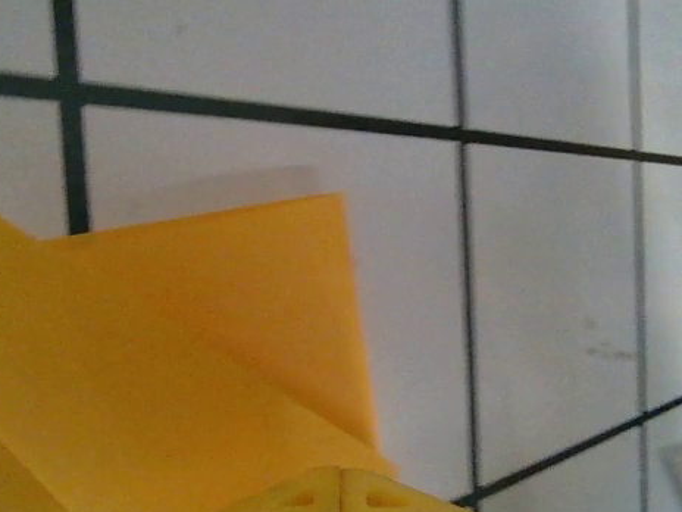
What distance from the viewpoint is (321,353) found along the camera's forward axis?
12.9 centimetres

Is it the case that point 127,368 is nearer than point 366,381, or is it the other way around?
point 127,368

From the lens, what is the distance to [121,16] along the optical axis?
0.340 ft

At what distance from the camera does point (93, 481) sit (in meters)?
0.097

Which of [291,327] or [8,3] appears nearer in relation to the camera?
[8,3]

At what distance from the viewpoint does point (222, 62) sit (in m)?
0.116

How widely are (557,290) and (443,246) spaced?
0.056 m

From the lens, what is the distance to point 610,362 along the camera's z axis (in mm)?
207

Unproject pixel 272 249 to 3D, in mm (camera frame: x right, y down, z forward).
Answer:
(-14, -1, 121)

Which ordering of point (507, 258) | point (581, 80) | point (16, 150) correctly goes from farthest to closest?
point (581, 80)
point (507, 258)
point (16, 150)

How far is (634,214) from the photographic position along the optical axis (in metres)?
0.219

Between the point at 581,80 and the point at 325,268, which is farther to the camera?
the point at 581,80

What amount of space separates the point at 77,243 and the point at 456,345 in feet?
0.327

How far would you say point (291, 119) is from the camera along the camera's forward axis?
0.126 meters

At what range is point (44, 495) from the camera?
0.303 feet

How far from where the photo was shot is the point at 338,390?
132 millimetres

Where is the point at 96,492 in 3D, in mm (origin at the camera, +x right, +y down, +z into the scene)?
(-42, 41, 97)

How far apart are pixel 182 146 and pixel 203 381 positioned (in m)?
0.045

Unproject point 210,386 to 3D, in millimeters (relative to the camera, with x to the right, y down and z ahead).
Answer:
(-25, 25, 111)

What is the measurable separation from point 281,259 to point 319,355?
0.077 feet

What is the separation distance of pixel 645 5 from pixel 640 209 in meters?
0.078

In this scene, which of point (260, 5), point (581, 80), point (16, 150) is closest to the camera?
point (16, 150)

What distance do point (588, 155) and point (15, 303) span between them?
17.9 centimetres
